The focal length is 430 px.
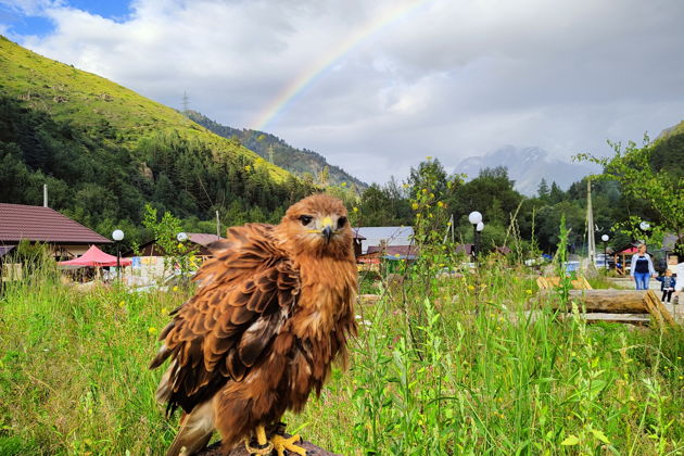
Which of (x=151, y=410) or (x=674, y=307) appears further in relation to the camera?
(x=674, y=307)

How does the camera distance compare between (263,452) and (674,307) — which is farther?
(674,307)

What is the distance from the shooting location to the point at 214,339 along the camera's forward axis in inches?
78.2

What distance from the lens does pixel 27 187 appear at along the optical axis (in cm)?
4169

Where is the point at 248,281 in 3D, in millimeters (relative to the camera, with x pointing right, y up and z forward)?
(-442, -253, 2033)

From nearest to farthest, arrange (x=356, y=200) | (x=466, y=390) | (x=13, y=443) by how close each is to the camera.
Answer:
(x=466, y=390)
(x=13, y=443)
(x=356, y=200)

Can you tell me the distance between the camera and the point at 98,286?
6516mm

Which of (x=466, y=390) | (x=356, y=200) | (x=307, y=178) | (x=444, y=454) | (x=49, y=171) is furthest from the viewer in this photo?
(x=49, y=171)

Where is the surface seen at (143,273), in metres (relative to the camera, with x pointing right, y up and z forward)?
(-3.83, -0.87, 8.34)

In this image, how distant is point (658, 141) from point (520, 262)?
59.0ft

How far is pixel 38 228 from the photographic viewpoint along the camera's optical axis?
1181 inches

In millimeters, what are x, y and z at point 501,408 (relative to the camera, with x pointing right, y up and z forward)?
(872, -991, 2369)

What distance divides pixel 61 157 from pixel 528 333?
60407mm

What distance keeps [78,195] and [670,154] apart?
74.0 metres

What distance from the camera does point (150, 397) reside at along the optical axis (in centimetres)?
346

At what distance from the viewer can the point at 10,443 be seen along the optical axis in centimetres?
298

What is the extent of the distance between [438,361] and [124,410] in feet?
9.06

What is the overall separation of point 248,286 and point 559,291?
6.04 feet

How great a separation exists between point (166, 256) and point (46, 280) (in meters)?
1.91

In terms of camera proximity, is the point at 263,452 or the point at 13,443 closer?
the point at 263,452

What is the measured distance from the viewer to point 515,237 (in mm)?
4055

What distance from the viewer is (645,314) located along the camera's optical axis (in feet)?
24.3

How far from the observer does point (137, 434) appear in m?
3.20
